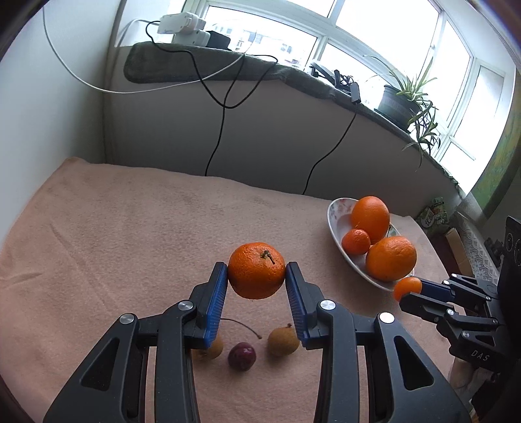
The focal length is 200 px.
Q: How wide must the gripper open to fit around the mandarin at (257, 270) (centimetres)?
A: That'd be about 3.4cm.
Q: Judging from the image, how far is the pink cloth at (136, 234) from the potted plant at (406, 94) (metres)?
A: The distance is about 0.708m.
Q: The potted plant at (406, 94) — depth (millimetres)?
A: Somewhere near 377mm.
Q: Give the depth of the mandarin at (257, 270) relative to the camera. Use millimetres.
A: 109mm or so.
